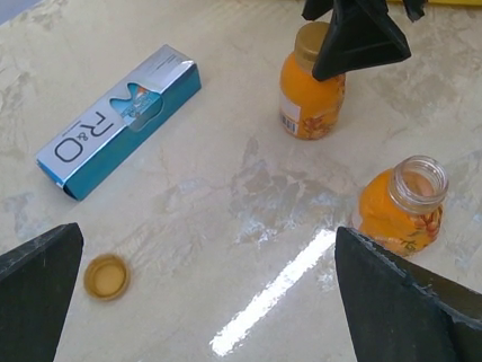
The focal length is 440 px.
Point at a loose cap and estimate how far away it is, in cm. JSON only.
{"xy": [107, 276], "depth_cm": 39.6}
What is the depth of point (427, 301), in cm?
8.5
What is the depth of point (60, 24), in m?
0.57
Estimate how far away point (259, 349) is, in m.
0.36
